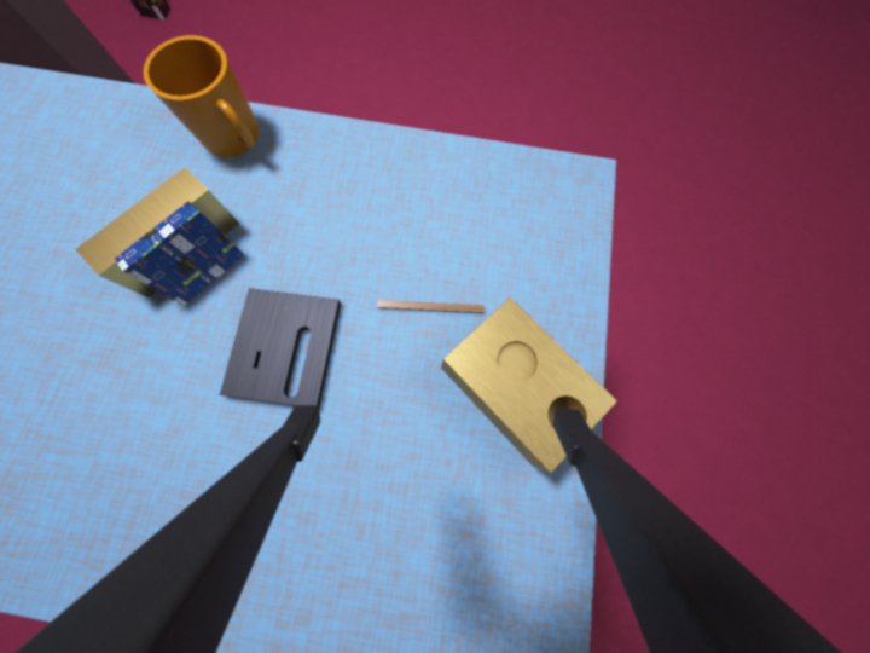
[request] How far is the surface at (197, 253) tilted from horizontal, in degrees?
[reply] 75
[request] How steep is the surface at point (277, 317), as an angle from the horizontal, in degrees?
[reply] 0
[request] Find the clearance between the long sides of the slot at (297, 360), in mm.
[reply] 15
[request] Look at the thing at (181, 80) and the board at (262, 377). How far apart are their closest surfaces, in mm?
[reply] 168
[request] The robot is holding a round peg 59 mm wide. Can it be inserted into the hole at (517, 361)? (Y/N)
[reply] N
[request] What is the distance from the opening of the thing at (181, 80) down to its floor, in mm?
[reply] 88
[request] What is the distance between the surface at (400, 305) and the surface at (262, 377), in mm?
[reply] 161
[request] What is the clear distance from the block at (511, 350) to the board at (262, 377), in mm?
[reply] 120
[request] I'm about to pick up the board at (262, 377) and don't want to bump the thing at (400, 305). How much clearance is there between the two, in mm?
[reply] 41
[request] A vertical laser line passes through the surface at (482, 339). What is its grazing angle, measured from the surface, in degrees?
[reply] 90
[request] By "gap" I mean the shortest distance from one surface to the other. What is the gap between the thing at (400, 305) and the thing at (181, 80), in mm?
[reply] 232
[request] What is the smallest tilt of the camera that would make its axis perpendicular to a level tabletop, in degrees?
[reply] 15
